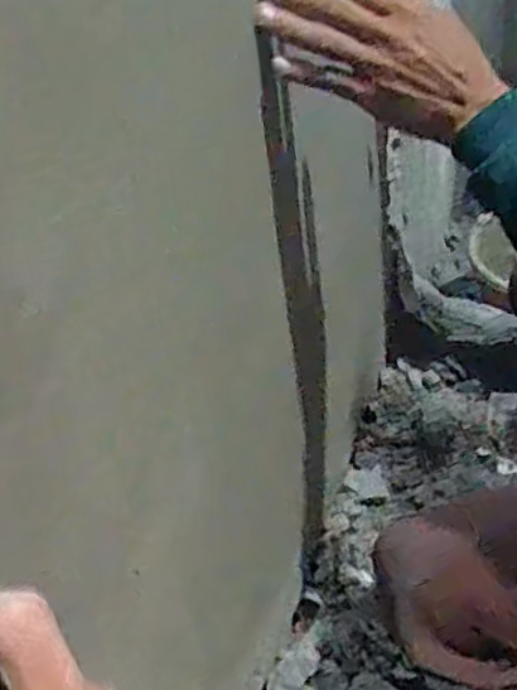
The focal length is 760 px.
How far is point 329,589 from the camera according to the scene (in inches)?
33.57

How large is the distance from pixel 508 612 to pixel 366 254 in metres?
0.488

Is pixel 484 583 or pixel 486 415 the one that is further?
pixel 486 415

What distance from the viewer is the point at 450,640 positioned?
60.8 cm

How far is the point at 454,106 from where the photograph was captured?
1.635 feet

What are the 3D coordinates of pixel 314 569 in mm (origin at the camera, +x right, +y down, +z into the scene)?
(64, 254, 873)

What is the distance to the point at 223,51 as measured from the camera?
0.540 metres

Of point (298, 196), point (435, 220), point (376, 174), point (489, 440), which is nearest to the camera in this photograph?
point (298, 196)

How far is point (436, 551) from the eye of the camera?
61.2 centimetres

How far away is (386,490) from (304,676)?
0.250m

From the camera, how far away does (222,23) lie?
0.531 metres

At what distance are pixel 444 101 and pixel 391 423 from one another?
57.3 cm

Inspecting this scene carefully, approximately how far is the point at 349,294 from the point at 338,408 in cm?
14.3

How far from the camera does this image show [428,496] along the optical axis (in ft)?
3.021

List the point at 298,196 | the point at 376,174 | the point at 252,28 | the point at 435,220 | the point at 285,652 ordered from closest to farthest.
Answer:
the point at 252,28 < the point at 298,196 < the point at 285,652 < the point at 376,174 < the point at 435,220

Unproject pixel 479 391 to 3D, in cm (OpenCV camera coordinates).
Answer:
(30.1, 6.3, 102.2)

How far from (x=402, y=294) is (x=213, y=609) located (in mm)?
550

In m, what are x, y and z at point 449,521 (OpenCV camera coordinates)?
(0.152, 0.140, 0.604)

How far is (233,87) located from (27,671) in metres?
0.420

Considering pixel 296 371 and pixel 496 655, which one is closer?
pixel 496 655

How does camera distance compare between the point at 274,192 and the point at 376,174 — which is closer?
the point at 274,192

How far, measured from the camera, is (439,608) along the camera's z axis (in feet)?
2.006

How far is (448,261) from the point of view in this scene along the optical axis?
4.672ft
